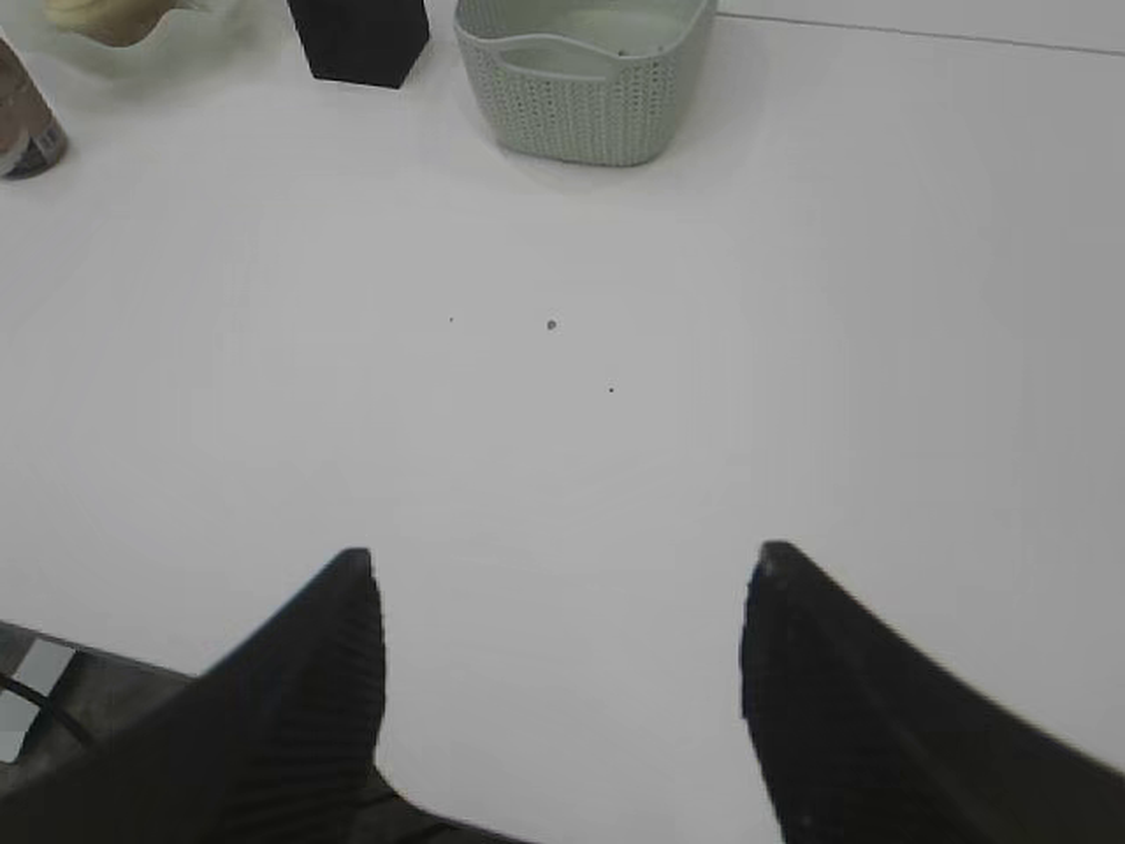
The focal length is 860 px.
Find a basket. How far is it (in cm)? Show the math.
Location: (580, 80)
Edge pixels: (471, 83), (693, 83)
Size in pixels = 693 - 471 = 222 px
Physical size ≈ 14.1 cm
Distance from the camera = focal length * physical size / size in pixels = 860 * 14.1 / 222 = 54.6 cm
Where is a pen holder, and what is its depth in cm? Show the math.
Location: (364, 43)
Edge pixels: (303, 44), (424, 44)
Size in pixels = 424 - 303 = 121 px
Physical size ≈ 8.9 cm
Distance from the camera = focal length * physical size / size in pixels = 860 * 8.9 / 121 = 63.3 cm
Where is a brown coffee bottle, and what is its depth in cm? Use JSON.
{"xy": [32, 141], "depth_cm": 59.3}
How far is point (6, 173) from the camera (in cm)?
60.1
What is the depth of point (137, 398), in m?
0.489
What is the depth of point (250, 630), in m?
0.405
